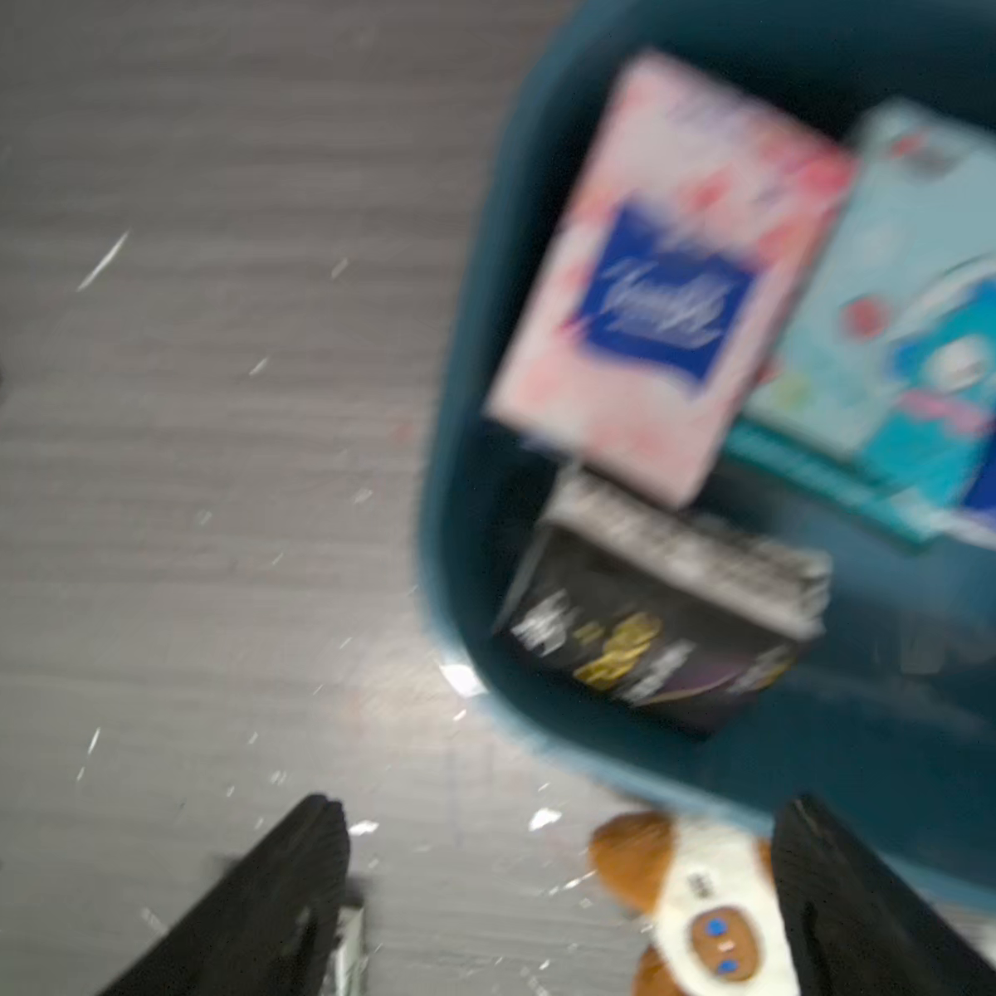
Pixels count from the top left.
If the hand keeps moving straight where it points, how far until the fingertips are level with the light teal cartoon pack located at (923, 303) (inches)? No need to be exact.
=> 2 inches
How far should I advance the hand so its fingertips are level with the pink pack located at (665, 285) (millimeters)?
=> 60 millimeters
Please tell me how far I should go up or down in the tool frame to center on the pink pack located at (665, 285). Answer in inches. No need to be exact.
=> 3 inches up
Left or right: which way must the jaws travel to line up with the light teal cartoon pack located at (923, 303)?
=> Right
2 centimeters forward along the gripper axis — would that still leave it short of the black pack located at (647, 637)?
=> Yes
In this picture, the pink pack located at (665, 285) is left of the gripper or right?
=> Right
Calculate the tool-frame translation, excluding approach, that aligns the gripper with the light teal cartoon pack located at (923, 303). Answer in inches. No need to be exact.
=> 3 inches to the right, 3 inches up
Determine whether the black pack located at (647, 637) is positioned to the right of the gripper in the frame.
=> Yes
